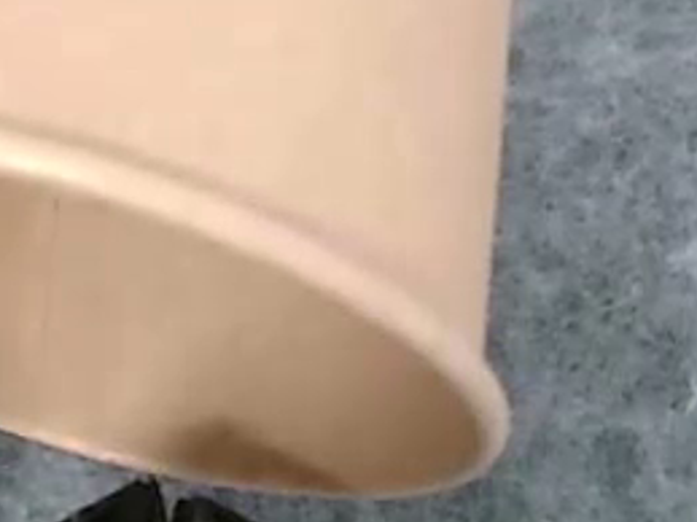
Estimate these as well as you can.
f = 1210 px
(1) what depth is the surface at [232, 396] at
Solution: It's about 13.8 centimeters away.
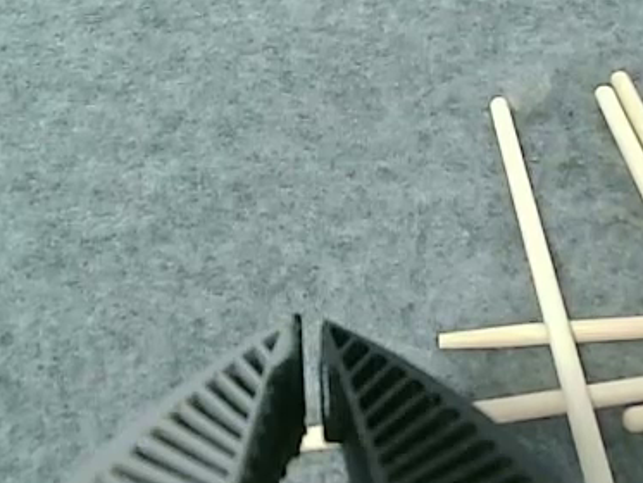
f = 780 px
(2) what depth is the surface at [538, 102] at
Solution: It's about 22.1 centimeters away.
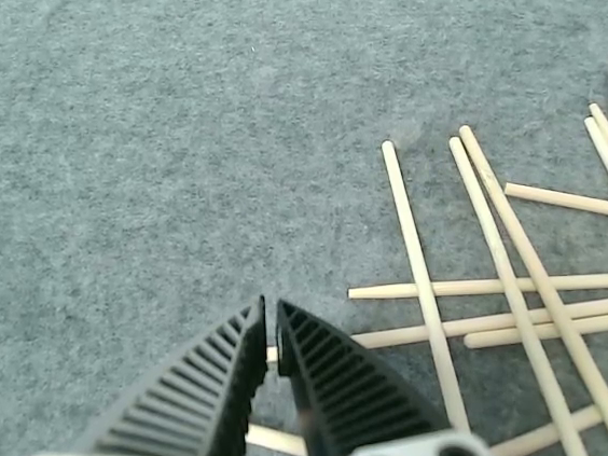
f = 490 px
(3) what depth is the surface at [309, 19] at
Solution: It's about 27.7 centimeters away.
